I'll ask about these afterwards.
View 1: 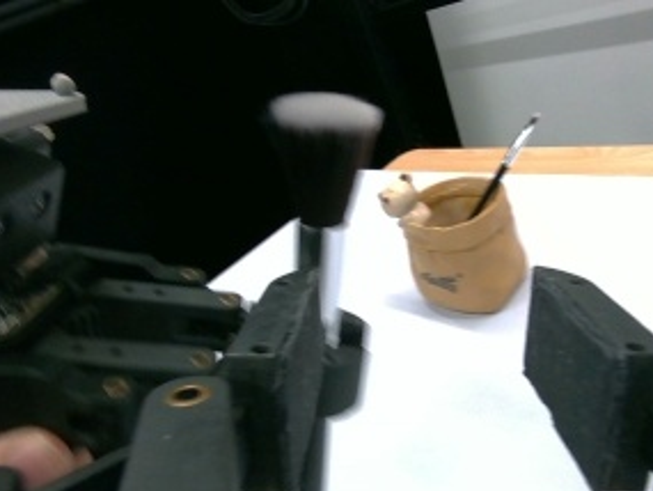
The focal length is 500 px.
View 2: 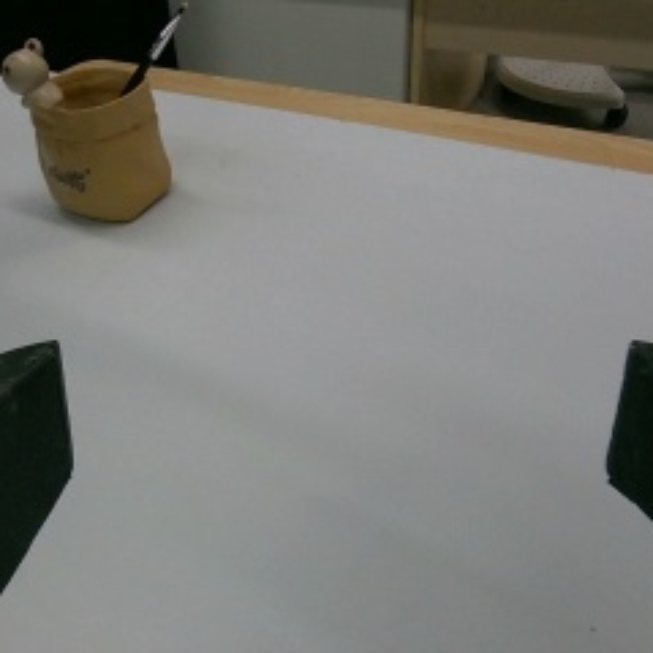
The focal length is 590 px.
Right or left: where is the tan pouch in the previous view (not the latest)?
right
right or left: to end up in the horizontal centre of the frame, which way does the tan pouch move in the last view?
right
